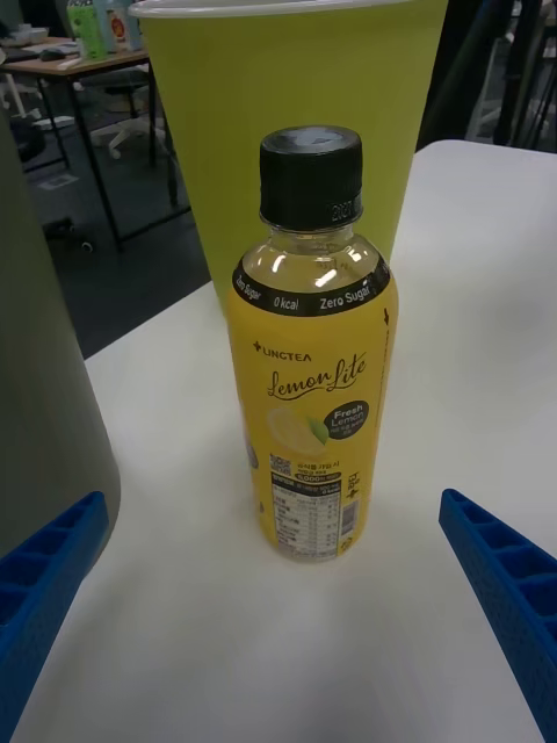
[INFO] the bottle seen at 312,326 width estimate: 57 mm
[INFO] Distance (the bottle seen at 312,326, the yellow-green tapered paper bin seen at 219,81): 188 mm
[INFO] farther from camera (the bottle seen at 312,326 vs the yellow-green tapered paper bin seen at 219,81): the yellow-green tapered paper bin
